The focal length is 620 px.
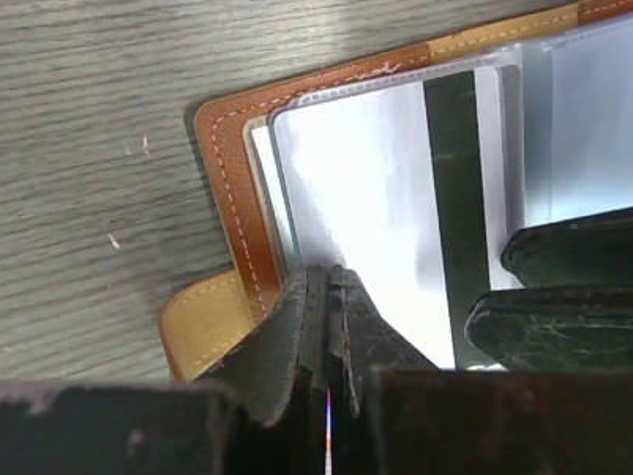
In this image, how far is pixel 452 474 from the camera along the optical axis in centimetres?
3.2

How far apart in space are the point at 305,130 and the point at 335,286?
3.6 cm

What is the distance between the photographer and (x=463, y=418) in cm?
3.3

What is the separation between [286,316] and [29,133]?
0.209 ft

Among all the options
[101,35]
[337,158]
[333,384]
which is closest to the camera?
[333,384]

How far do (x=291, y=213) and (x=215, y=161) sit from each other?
2.1cm

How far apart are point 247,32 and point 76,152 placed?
1.71 inches

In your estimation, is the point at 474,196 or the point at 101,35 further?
the point at 474,196

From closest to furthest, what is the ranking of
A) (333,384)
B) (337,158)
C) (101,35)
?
(333,384) < (101,35) < (337,158)

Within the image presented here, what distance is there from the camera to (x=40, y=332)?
0.139 m

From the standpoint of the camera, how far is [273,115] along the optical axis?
0.135 m

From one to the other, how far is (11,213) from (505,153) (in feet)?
0.374

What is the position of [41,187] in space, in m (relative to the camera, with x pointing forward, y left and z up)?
(0.128, 0.056, 0.010)

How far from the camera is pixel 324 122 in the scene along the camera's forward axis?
0.138 m

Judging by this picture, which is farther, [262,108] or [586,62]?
[586,62]

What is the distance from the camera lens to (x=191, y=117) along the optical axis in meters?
0.134

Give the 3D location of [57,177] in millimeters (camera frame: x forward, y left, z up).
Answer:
(129, 53, 12)

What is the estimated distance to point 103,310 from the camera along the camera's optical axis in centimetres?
14.3

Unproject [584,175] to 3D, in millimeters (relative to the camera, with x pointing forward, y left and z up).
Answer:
(170, -75, 17)

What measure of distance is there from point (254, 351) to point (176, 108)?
0.202ft

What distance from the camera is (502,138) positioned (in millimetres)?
152

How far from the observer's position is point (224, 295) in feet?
0.490

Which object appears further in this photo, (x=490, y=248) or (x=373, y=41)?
(x=490, y=248)
